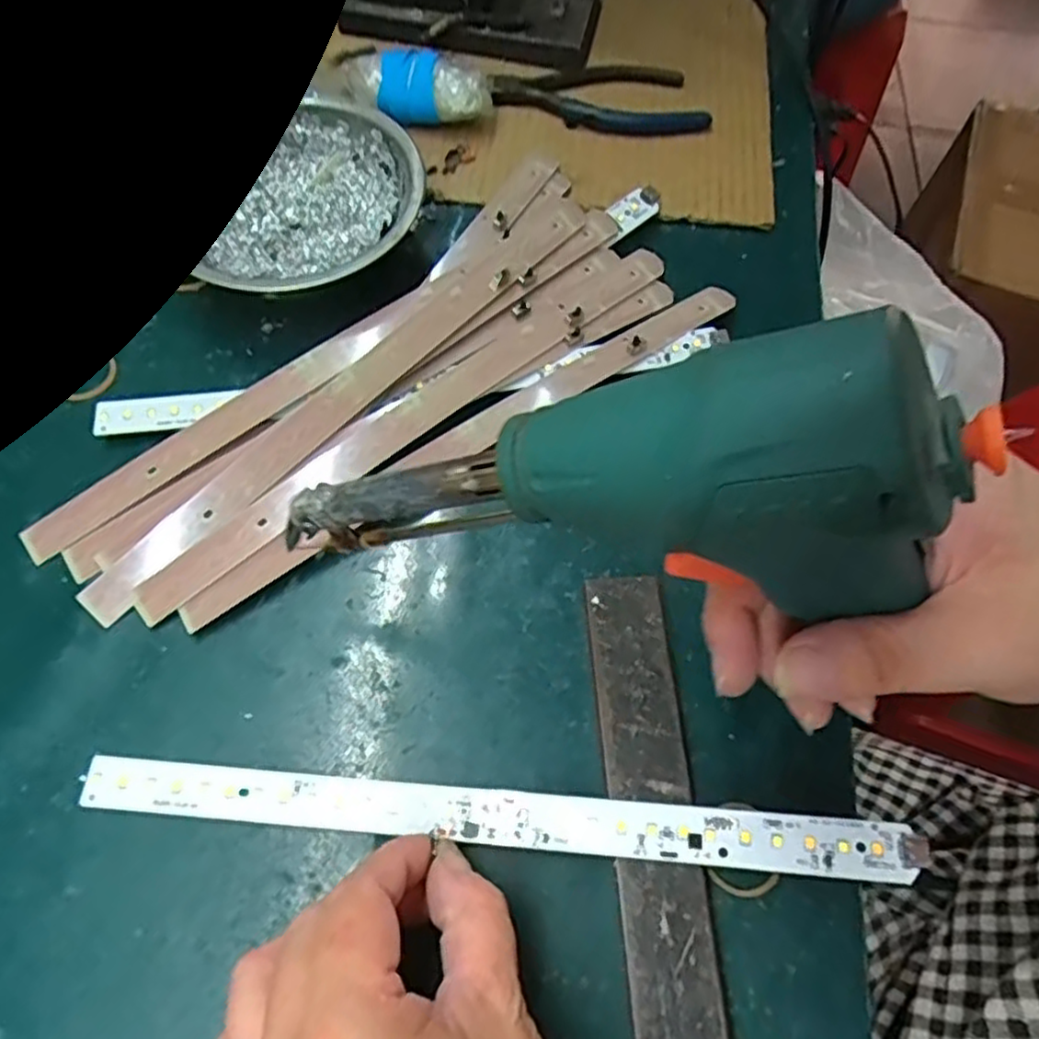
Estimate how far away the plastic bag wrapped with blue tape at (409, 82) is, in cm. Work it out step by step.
Edge pixels: (348, 85), (488, 85)
Real span ≈ 7.6 cm
Span in the image = 488 − 348 = 140 px
Focal length ≈ 710 px
Distance from the camera = focal length × real span / span in the image = 710 × 7.6 / 140 = 38.5 cm
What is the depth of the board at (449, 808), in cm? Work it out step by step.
Edge pixels: (85, 781), (925, 856)
Real span ≈ 29.1 cm
Span in the image = √((925 − 85)² + (856 − 781)²) = 843 px
Distance from the camera = focal length × real span / span in the image = 710 × 29.1 / 843 = 24.5 cm
